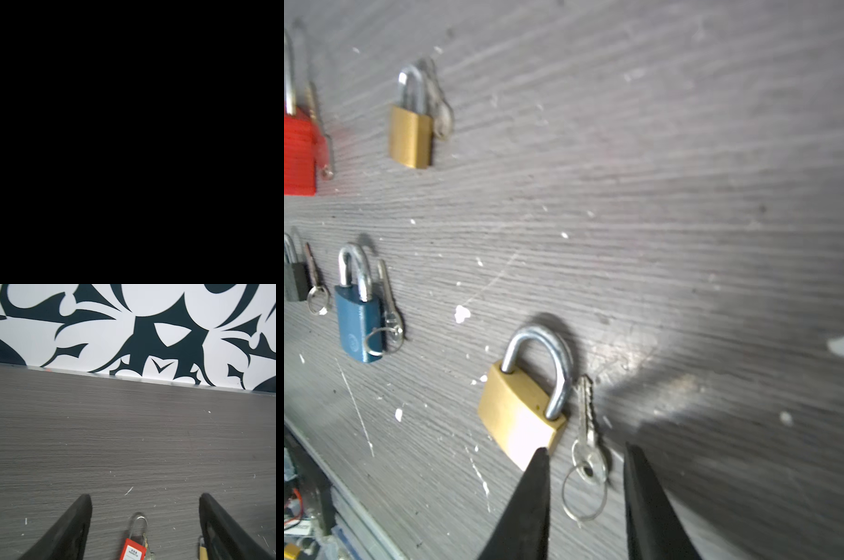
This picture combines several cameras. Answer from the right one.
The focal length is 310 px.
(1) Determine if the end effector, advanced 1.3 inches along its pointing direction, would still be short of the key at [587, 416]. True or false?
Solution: False
